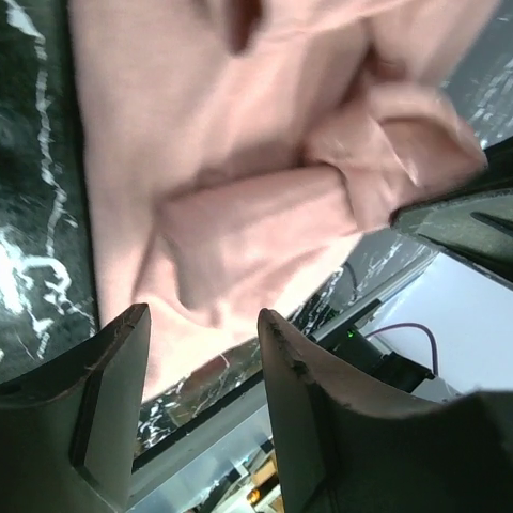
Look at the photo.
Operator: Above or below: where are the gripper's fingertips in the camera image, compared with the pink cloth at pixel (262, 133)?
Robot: below
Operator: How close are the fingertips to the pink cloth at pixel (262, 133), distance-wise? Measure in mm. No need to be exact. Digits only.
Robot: 76
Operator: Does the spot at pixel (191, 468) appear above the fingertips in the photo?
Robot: no
